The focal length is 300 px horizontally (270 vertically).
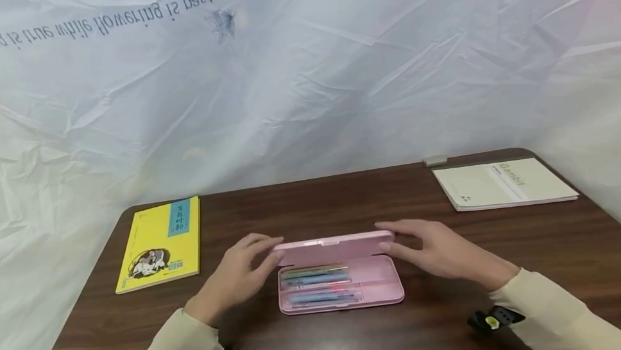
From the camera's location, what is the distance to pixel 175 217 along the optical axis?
0.68m

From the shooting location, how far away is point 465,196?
2.024ft

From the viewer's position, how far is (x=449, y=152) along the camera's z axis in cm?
71.6

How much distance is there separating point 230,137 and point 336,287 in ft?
1.31

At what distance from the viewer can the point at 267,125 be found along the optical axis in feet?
1.98

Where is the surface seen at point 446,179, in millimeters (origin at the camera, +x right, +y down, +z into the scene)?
(289, 12, 665)

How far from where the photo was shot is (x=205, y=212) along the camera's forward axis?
27.56 inches

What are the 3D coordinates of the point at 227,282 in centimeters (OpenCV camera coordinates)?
(-11.2, 16.3, 38.7)

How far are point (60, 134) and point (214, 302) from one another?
47.0 cm

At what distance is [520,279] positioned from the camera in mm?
347

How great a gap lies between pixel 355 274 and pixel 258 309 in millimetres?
176

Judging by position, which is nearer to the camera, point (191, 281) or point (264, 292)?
point (264, 292)

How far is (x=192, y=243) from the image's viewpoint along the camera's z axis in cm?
60.5

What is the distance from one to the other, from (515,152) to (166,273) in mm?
808

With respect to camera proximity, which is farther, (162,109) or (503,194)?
(503,194)

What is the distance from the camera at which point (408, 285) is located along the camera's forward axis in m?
0.49

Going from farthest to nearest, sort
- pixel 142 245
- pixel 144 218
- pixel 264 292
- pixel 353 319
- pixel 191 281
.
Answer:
pixel 144 218 > pixel 142 245 > pixel 191 281 > pixel 264 292 > pixel 353 319

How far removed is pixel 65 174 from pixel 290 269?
0.52 metres

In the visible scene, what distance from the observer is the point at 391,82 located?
1.848 ft

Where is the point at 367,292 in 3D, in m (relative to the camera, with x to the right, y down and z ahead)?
(0.092, 0.211, 0.477)

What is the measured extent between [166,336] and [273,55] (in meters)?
0.50

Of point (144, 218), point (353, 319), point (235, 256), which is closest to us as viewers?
point (235, 256)

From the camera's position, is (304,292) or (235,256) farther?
(304,292)
